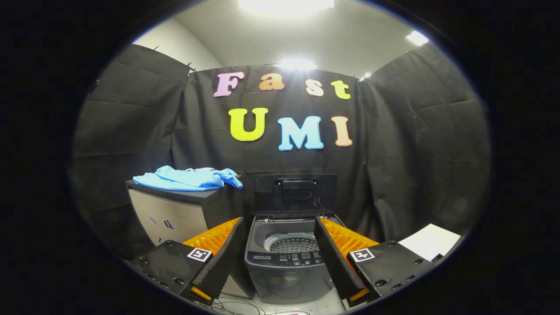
> How far back from the lens is the dark cabinet @ (175,210)? I need it in mm. Just the number.
293
> Where along the depth axis is the drum @ (292,243), counting from the camera? I need it in mm. Just the number.
541
> Estimate the distance from the camera to point (385,208). I need it in mm. Just the number.
872
> Estimate the real-world distance between the dark cabinet @ (175,210) and the washing machine @ (287,262). I need it in mm. Just the number.
401
> Please tell me the depth of point (176,181) as seen from the camera. I need it in mm. Just the number.
346
> Depth difference? point (348,142) vs. the washing machine @ (287,262). I need it in mm. Just the number.
751
